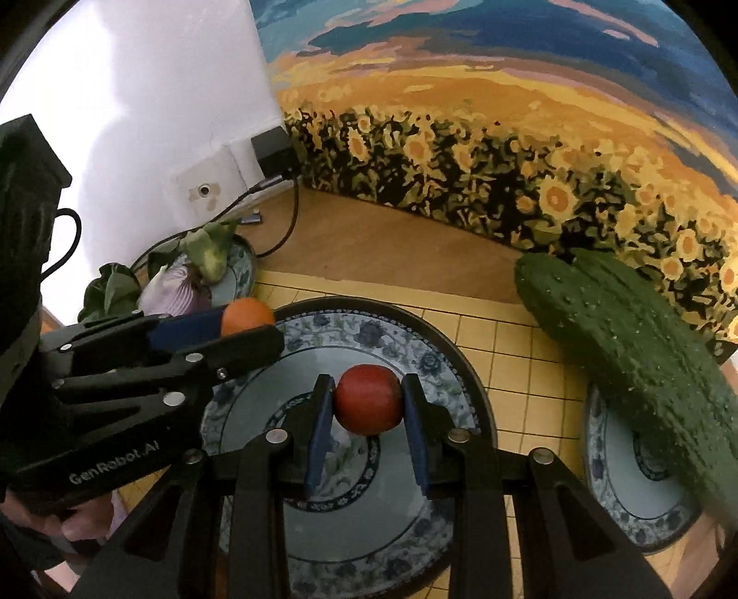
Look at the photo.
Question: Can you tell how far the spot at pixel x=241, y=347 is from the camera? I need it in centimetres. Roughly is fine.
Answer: 11 cm

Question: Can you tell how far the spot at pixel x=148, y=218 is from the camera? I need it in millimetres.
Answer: 265 mm

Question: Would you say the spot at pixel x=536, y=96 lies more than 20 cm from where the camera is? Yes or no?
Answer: no

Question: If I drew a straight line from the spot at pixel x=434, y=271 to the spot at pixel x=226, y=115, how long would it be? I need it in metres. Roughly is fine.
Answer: 0.28 m

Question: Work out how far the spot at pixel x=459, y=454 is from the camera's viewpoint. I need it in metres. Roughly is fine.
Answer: 0.07 m

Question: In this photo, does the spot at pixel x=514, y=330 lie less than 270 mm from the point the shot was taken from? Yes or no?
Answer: yes

